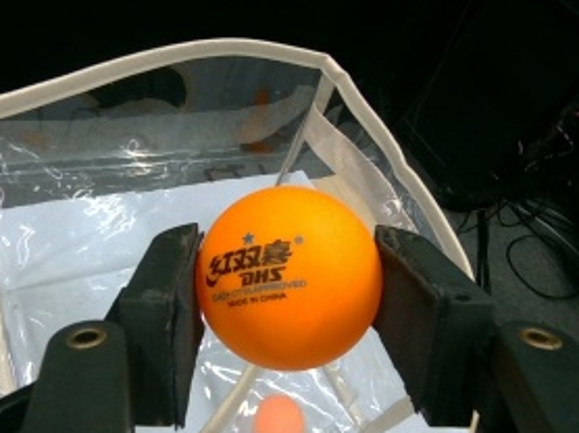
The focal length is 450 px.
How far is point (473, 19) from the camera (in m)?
1.16
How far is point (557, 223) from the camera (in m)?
1.64
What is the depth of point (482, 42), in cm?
119.7
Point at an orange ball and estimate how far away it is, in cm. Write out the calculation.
Position in the image: (278, 423)
Edges: (255, 423), (303, 423)
Size in the image = 303 - 255 = 48 px
True size ≈ 3.4 cm
Distance from the camera = focal length * true size / size in the image = 450 * 3.4 / 48 = 31.9 cm
